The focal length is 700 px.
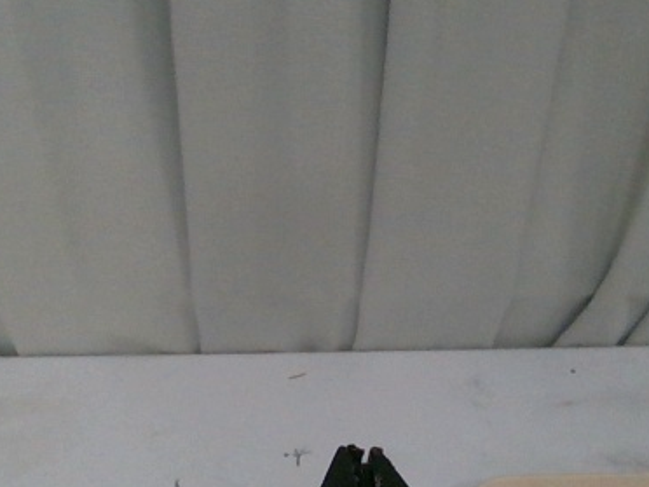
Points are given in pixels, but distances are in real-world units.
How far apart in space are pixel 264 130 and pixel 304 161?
0.033 m

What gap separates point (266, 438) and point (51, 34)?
0.931 feet

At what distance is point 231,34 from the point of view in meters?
0.394

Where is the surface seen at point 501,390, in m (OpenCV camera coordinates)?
(0.132, 0.110, 0.523)

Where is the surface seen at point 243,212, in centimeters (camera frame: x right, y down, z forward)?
(-5.4, -2.0, 45.8)

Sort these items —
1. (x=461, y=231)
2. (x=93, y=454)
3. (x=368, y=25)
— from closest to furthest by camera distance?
(x=368, y=25) → (x=93, y=454) → (x=461, y=231)

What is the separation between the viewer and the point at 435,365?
1.793ft

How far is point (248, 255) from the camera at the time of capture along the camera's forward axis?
0.480 m

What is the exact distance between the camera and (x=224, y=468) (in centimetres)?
43.9

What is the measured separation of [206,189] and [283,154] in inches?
2.13

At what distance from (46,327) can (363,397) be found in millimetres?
245

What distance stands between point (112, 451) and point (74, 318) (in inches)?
4.39

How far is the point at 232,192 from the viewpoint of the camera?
44.9 cm

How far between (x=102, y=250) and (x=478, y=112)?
0.858 feet

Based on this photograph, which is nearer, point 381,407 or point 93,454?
point 93,454

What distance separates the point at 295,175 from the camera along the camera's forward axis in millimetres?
447

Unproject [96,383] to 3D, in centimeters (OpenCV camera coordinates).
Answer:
(-17.3, 10.6, 51.1)

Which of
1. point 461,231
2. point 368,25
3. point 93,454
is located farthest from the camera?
point 461,231

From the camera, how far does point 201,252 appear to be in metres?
0.475

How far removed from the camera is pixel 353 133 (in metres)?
0.437

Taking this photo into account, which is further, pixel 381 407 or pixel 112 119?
pixel 381 407

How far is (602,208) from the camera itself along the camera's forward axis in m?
0.497
